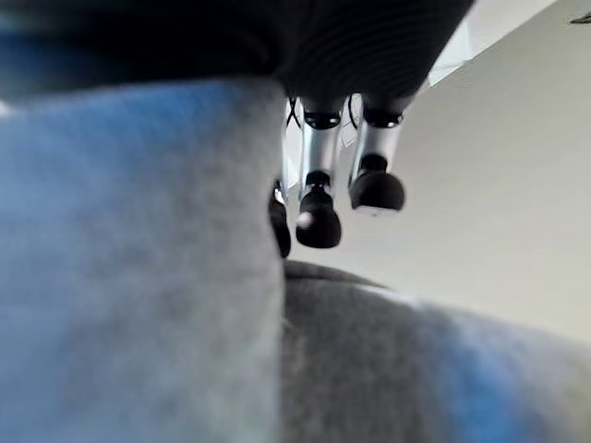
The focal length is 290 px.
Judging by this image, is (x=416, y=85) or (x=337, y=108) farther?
(x=337, y=108)

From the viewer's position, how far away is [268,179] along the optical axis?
70mm

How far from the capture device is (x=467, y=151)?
0.722 metres

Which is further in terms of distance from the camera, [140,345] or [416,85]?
[416,85]

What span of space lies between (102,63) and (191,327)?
0.048 m

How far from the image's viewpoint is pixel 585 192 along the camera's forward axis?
0.523 m

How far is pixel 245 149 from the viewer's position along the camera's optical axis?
0.206 ft

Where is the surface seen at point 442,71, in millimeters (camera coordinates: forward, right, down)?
(946, 521, -531)

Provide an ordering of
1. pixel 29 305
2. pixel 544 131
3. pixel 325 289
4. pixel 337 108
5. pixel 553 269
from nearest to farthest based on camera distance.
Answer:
pixel 29 305
pixel 325 289
pixel 337 108
pixel 553 269
pixel 544 131

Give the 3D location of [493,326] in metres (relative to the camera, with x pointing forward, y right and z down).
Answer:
(0.063, 0.045, 0.019)

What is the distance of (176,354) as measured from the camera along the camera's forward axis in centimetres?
5.1

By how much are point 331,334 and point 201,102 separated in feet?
0.181

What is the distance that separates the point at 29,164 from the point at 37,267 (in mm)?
17

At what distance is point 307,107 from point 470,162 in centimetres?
73.9

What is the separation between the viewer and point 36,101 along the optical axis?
4.8 cm

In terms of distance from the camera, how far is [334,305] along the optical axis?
0.070m

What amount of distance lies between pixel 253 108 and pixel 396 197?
0.077 meters

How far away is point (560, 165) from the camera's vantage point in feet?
1.873

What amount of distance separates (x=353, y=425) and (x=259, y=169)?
0.176ft

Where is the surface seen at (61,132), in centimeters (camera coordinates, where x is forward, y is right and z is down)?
(4.9, -3.7, -1.7)

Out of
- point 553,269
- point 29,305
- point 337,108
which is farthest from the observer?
point 553,269

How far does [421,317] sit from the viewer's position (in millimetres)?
65

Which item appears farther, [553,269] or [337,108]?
[553,269]
